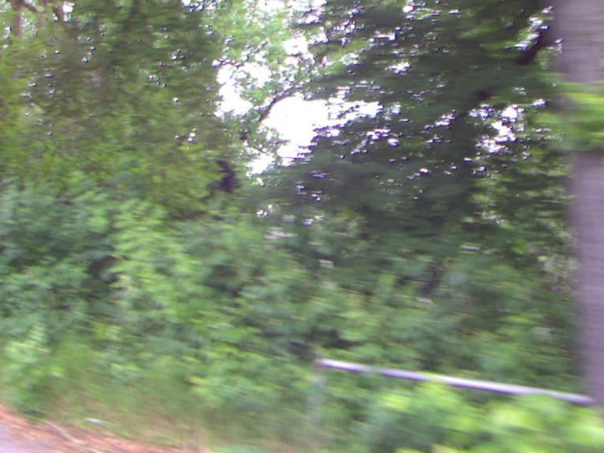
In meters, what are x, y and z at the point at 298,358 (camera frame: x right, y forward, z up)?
(-0.02, 5.41, -0.89)

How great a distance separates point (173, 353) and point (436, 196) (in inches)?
86.0

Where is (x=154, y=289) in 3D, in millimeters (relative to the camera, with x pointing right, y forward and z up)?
(-962, 5061, -398)

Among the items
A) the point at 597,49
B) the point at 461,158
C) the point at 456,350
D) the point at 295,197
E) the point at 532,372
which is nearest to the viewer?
the point at 597,49

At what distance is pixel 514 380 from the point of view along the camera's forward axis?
4.61 meters

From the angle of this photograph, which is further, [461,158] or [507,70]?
[461,158]

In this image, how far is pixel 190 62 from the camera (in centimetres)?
732

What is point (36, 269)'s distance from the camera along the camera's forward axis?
6.96 m

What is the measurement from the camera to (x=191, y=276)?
5090 mm

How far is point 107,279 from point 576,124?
423cm

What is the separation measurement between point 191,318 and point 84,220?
1.99 metres

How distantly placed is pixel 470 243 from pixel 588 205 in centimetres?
244

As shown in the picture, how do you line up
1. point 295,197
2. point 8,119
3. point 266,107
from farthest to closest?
point 266,107 > point 8,119 > point 295,197

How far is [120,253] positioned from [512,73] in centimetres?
323

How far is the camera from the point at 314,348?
5086mm

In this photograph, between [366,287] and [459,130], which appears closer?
[459,130]

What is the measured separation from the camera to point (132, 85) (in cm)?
750

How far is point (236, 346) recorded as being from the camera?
5119 millimetres

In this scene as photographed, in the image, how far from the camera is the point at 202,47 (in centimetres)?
733

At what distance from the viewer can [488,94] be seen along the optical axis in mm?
5136

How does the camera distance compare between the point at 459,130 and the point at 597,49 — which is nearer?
the point at 597,49

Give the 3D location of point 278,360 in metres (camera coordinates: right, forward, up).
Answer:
(-0.16, 5.37, -0.89)

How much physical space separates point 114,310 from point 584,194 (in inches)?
155
